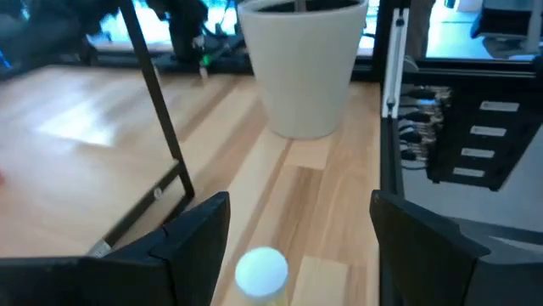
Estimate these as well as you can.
> Distance of the spot at 282,69 from the lens, in metres? Just the number.
0.272
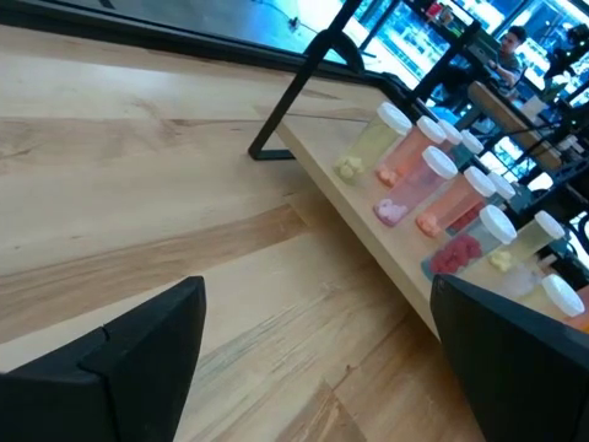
> Distance of the spot at 354,348 from the lens, in metres? Just the number.
0.261
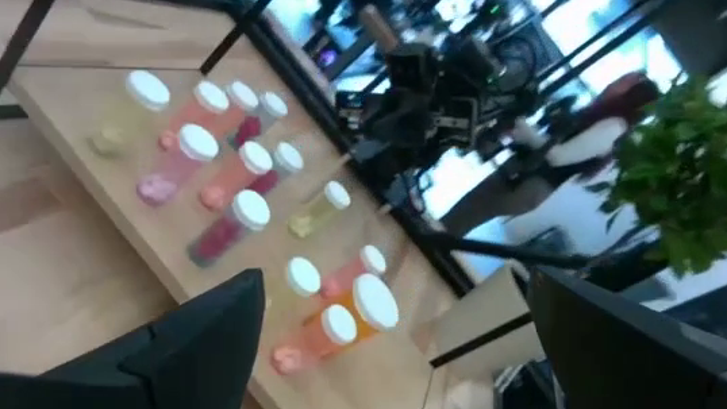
> Distance of the spot at 388,352 from the lens, in metres? Just the number.
0.415
